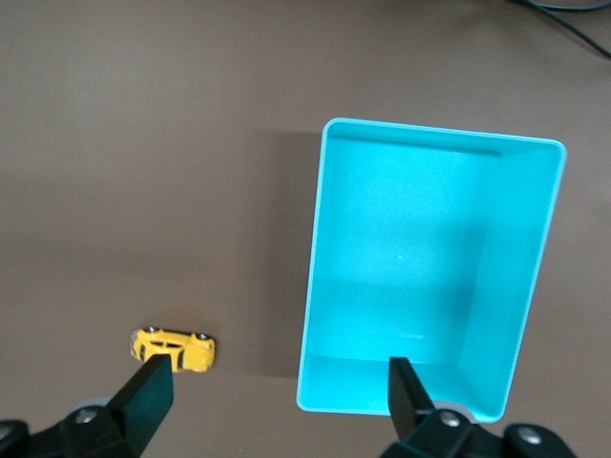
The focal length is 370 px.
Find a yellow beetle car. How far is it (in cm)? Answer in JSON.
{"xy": [189, 350], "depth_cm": 48.2}
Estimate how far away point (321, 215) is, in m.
0.473
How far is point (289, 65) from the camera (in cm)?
43.6
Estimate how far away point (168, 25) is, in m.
0.424
